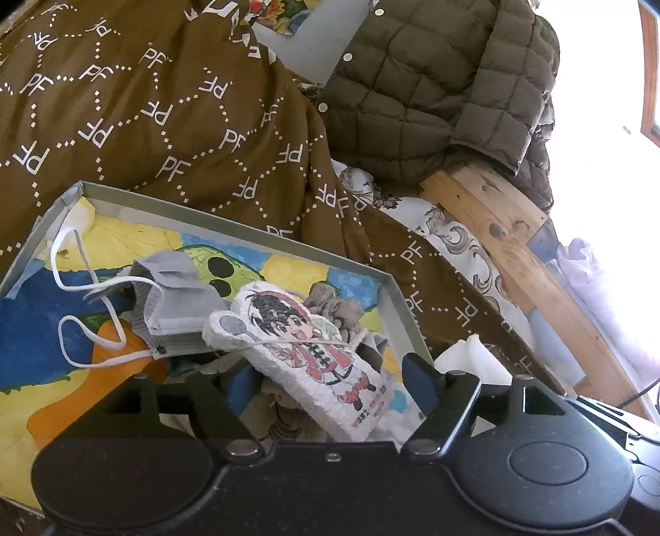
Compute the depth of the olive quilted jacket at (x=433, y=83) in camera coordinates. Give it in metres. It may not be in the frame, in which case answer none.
Looks like 0.508m.

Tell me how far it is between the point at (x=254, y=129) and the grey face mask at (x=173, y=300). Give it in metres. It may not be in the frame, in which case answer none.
Close to 0.262m.

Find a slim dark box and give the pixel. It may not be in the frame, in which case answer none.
none

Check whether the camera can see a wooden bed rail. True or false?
True

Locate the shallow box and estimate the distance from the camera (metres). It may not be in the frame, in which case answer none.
(x=229, y=229), 0.282m

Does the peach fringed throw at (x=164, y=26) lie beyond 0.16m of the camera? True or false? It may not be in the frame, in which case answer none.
none

